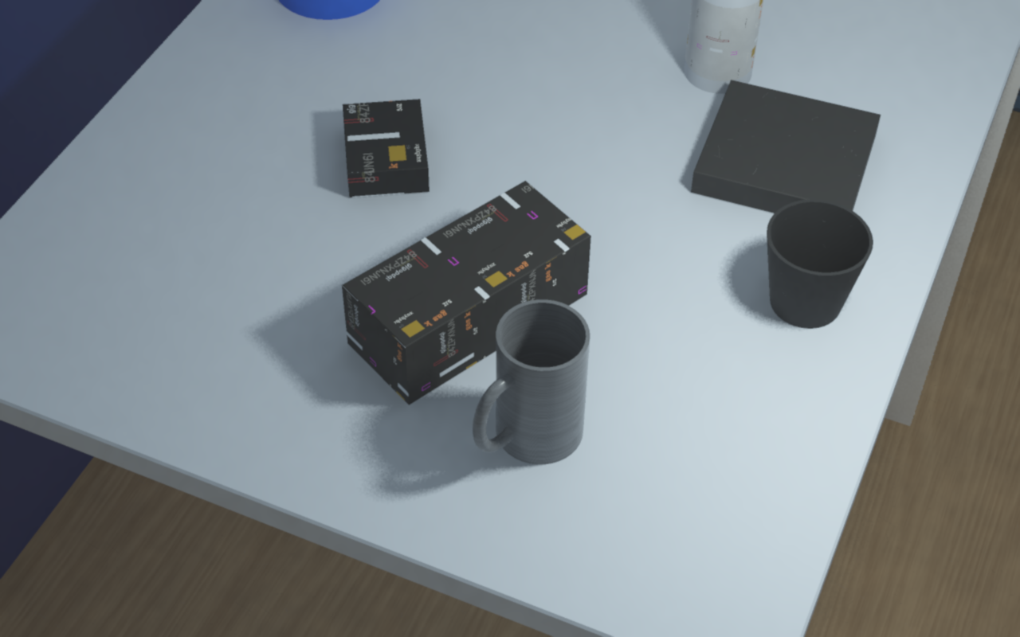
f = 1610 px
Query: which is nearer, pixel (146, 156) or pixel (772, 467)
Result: Pixel (772, 467) is the nearer one.
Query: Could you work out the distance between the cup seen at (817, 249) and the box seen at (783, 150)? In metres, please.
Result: That's roughly 0.13 m.
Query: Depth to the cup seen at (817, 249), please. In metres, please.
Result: The depth is 1.32 m.
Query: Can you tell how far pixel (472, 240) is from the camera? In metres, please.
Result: 1.27 m, roughly.
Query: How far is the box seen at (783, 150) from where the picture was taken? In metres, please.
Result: About 1.41 m.
